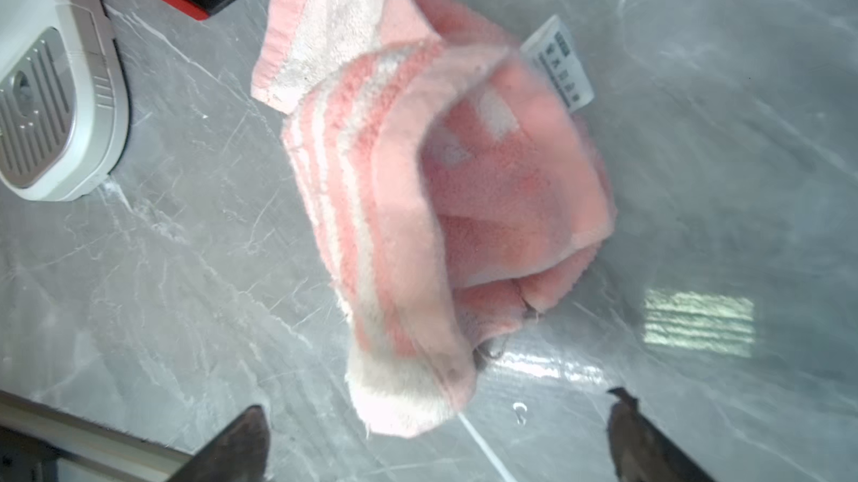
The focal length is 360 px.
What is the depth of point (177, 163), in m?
0.226
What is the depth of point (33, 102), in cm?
23.8
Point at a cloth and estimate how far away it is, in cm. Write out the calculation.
Pixel: (452, 180)
Opposite edges: (300, 192), (563, 107)
Span in the image = √((563 − 300)² + (192 − 107)²) = 276 px
Physical span ≈ 8.5 cm
Depth = focal length × physical span ÷ span in the image = 360 × 8.5 ÷ 276 = 11.1 cm
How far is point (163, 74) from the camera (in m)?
0.227
